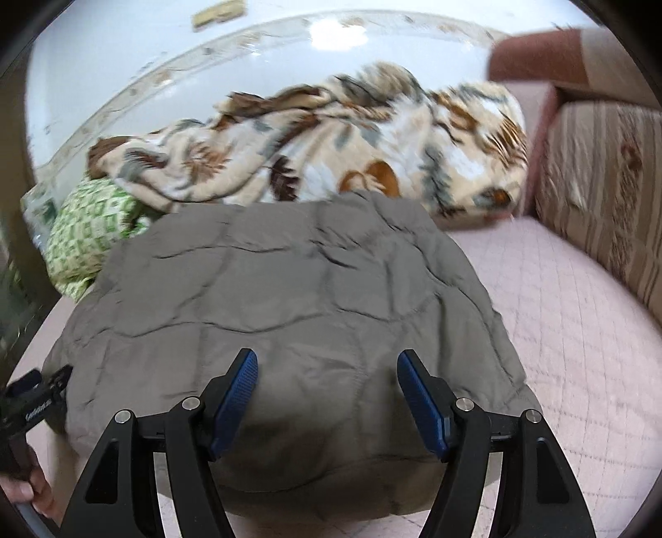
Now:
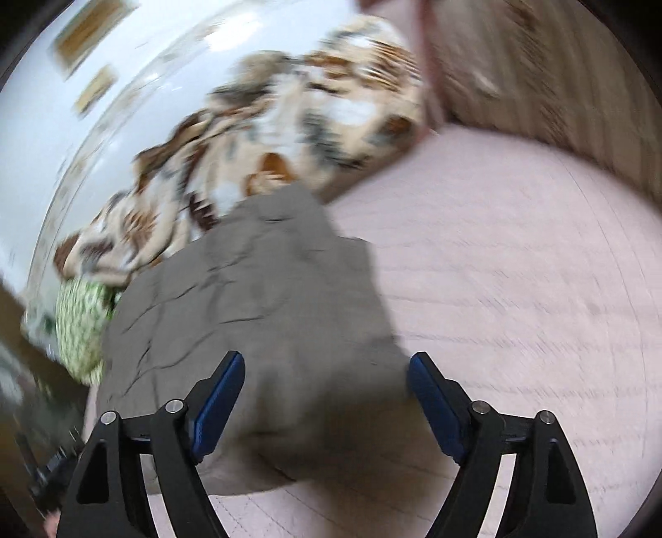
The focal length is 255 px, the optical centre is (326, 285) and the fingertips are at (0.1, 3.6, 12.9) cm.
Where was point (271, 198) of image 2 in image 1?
[396, 204]
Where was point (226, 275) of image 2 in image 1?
[337, 256]
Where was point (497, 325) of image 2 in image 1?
[560, 394]
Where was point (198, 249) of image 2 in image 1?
[298, 212]
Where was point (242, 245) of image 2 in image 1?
[361, 234]
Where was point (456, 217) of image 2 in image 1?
[534, 298]
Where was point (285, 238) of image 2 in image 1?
[410, 249]
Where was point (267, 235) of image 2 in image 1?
[388, 237]
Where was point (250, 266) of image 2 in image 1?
[371, 260]
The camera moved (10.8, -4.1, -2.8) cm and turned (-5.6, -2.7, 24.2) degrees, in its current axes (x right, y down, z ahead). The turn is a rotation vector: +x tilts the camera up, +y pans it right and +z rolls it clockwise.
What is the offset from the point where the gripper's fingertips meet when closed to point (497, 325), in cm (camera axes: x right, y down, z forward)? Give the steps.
Same point in image 1: (560, 394)
Lens distortion: too large to triangulate
Depth ≈ 16.3 cm
Right of the camera ≈ 13.2 cm
Down from the camera ≈ 3.1 cm
From the fingertips = (right, down, depth) - fingertips = (13.2, 3.1, 16.3) - (0.1, 3.6, 12.9) = (13.1, -0.5, 3.4) cm
Between the fingers? no
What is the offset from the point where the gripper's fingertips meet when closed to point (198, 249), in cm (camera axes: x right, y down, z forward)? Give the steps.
Same point in image 1: (298, 212)
Lens distortion: too large to triangulate
Depth ≈ 28.9 cm
Right of the camera ≈ -16.1 cm
Down from the camera ≈ -4.5 cm
From the fingertips = (right, down, depth) - fingertips = (-16.1, -4.5, 28.9) - (0.1, 3.6, 12.9) = (-16.2, -8.1, 16.0) cm
Between the fingers? no
